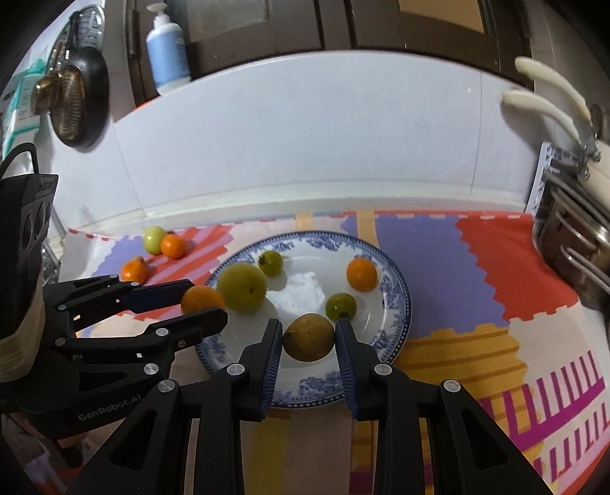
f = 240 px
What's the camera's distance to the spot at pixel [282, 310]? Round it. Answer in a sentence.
The spot at pixel [282, 310] sits 23 centimeters from the camera.
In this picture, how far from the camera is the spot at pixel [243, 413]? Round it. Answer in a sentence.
Relative to the camera, the spot at pixel [243, 413] sits at a depth of 6 centimeters.
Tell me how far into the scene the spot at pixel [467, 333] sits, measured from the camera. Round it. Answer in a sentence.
Relative to the camera, the spot at pixel [467, 333] sits at a depth of 18 centimeters.
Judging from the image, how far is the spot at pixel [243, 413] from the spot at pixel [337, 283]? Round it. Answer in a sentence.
Measured in 3D, the distance from the spot at pixel [243, 413] to the spot at pixel [337, 283] is 19 centimeters.
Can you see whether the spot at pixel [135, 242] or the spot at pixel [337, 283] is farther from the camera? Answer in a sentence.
Depth comparison of the spot at pixel [135, 242] and the spot at pixel [337, 283]: the farther is the spot at pixel [135, 242].
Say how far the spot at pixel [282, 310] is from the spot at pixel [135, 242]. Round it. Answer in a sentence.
The distance of the spot at pixel [282, 310] from the spot at pixel [135, 242] is about 36 centimeters.
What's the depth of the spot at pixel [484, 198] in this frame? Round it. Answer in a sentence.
The photo places the spot at pixel [484, 198] at a depth of 28 centimeters.
